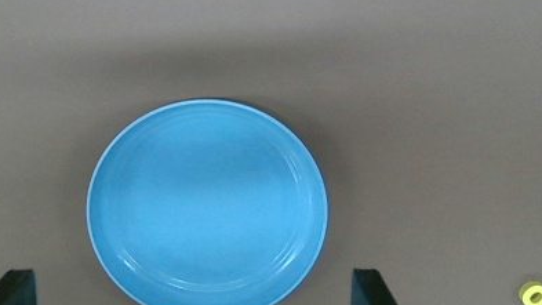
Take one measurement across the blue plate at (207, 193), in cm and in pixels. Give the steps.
Physical size ≈ 19.7 cm
Opposite edges: (87, 211), (326, 211)
Size in the image = 326 - 87 = 239 px
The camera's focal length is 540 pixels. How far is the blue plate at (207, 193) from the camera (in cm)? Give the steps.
Distance from the camera = focal length · physical size / size in the image = 540 · 19.7 / 239 = 44.5 cm
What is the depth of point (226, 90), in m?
0.44
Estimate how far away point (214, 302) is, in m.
0.46
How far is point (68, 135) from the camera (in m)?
0.45
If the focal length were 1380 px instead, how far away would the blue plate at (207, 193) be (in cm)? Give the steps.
Distance from the camera = focal length · physical size / size in the image = 1380 · 19.7 / 239 = 113.7 cm
